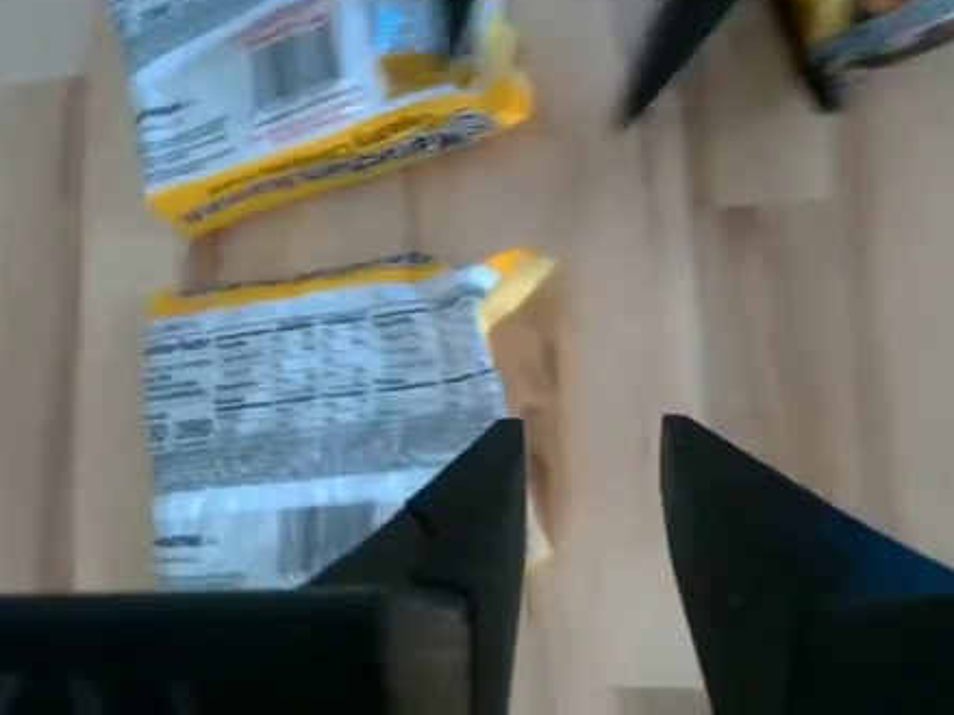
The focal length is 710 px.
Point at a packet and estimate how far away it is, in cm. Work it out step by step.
Pixel: (298, 92)
Edge pixels: (131, 89), (502, 17)
Size in pixels = √((502 − 131)² + (89 − 17)²) = 378 px
Real size ≈ 12.3 cm
Depth = focal length × real size ÷ size in pixels = 710 × 12.3 ÷ 378 = 23.1 cm
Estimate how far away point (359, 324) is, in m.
0.206
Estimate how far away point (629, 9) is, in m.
0.235
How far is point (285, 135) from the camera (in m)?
0.215
